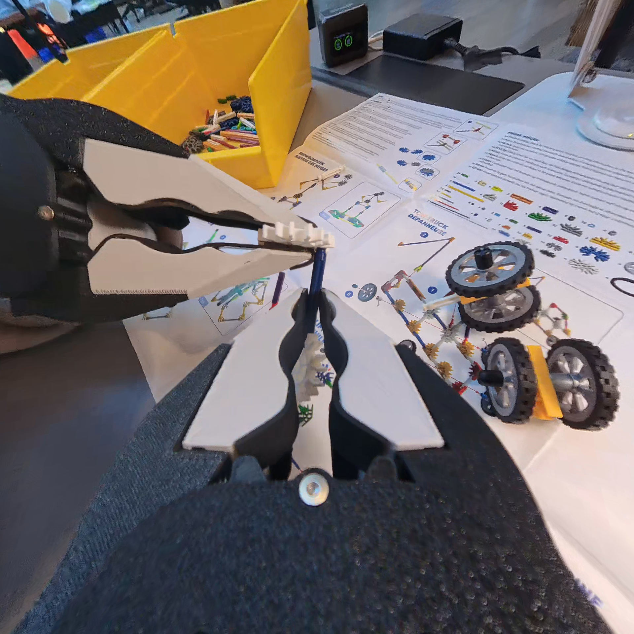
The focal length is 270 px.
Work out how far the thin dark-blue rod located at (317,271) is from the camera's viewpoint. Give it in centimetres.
~13.7 centimetres

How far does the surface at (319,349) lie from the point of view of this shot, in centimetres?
~14.1 centimetres

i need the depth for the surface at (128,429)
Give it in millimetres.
~198 millimetres

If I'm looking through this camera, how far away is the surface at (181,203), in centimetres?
~12.0 centimetres

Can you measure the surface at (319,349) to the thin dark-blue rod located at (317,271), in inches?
~1.6 inches

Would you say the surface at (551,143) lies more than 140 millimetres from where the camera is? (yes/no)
yes

